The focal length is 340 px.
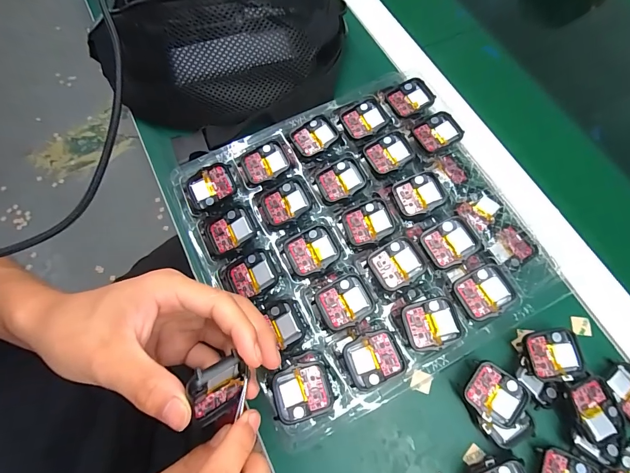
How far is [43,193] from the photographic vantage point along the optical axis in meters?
1.12

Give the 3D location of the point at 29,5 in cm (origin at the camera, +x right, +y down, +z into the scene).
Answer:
(-116.9, -94.4, 139.4)

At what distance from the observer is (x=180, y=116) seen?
358mm

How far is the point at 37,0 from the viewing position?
4.570 ft

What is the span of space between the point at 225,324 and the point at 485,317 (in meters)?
0.20

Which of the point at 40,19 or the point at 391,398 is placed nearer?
the point at 391,398

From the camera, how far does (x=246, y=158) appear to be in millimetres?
327

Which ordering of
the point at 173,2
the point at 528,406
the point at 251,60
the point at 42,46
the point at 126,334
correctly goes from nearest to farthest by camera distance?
the point at 126,334 < the point at 528,406 < the point at 173,2 < the point at 251,60 < the point at 42,46

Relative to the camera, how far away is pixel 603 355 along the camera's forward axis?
0.940 feet

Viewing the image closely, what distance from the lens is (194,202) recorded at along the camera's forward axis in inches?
12.55

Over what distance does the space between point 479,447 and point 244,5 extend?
42.0 centimetres

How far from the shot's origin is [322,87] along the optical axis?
0.36 m

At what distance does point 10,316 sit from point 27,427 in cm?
13.2

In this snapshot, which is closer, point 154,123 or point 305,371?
point 305,371

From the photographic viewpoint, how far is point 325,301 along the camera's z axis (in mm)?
281

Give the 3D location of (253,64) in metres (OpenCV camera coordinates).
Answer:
(-0.061, -0.171, 0.337)

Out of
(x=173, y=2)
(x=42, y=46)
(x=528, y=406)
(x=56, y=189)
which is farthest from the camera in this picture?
(x=42, y=46)

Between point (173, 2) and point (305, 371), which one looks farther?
point (173, 2)

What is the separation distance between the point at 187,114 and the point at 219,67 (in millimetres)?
60

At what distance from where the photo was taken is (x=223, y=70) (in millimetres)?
333

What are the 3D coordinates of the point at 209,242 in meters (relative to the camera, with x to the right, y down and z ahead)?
(-0.095, 0.005, 0.308)

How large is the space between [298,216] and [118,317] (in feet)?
0.53

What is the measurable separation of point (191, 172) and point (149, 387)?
0.670 feet
